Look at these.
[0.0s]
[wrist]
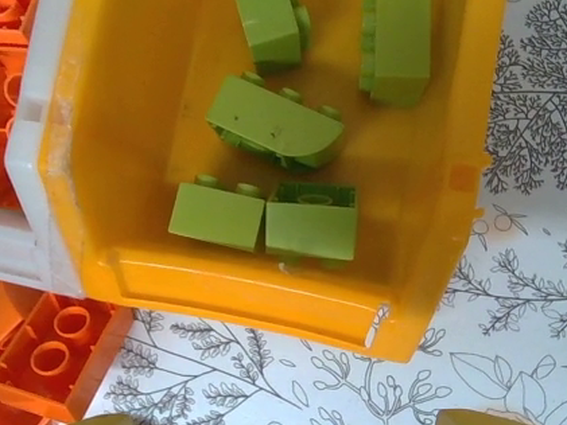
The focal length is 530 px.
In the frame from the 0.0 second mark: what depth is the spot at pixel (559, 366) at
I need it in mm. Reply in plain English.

The distance between the lens and the spot at pixel (559, 366) is 201 millimetres.

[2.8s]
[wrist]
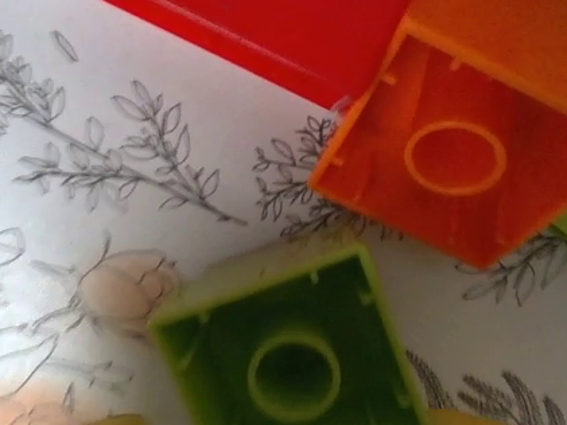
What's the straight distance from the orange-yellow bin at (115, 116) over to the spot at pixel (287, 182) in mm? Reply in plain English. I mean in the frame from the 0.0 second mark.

The real-world distance between the orange-yellow bin at (115, 116) and the spot at pixel (287, 182) is approximately 66 millimetres.

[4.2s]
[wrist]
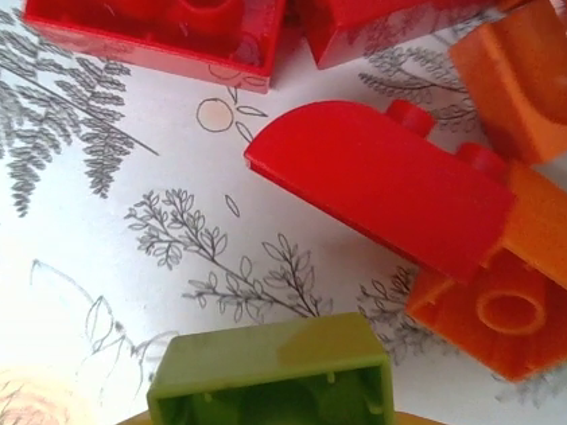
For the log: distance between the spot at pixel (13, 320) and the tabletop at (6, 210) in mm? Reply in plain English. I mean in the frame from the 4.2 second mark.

The distance of the spot at pixel (13, 320) from the tabletop at (6, 210) is about 26 millimetres.

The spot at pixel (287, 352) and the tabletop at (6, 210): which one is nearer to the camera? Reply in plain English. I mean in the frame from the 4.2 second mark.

Between the spot at pixel (287, 352) and the tabletop at (6, 210), the one more in the foreground is the spot at pixel (287, 352).

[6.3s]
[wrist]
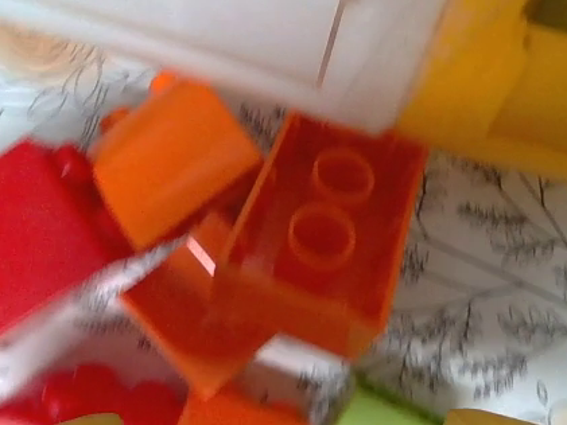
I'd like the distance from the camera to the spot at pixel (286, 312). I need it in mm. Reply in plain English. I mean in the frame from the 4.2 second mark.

The depth of the spot at pixel (286, 312) is 126 millimetres.

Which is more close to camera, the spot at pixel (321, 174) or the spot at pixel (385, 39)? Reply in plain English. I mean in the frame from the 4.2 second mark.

Of the spot at pixel (321, 174) and the spot at pixel (385, 39), nearest the camera position is the spot at pixel (321, 174).

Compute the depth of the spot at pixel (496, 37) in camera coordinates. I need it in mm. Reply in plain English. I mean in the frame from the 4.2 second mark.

Judging by eye, the spot at pixel (496, 37) is 108 millimetres from the camera.

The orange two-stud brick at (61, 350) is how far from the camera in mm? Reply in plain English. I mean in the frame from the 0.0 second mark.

Judging by eye, the orange two-stud brick at (61, 350) is 192 millimetres from the camera.

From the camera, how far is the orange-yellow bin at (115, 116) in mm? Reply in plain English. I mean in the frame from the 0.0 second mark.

The photo places the orange-yellow bin at (115, 116) at a depth of 171 millimetres.

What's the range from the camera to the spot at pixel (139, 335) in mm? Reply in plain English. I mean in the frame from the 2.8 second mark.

The camera sees the spot at pixel (139, 335) at a depth of 96 millimetres.

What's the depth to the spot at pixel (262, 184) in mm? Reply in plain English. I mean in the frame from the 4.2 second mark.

Seen from the camera, the spot at pixel (262, 184) lies at a depth of 125 millimetres.

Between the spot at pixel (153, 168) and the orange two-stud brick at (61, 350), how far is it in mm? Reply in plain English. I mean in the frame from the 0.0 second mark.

The estimated distance from the spot at pixel (153, 168) to the orange two-stud brick at (61, 350) is 77 millimetres.

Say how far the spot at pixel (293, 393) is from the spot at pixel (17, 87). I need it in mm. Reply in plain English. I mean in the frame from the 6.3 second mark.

Going straight from the spot at pixel (293, 393) to the spot at pixel (17, 87) covers 108 millimetres.

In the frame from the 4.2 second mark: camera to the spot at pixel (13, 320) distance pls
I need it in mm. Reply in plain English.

The camera is separated from the spot at pixel (13, 320) by 123 millimetres.

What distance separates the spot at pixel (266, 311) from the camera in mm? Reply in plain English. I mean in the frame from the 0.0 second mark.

Seen from the camera, the spot at pixel (266, 311) lies at a depth of 179 millimetres.

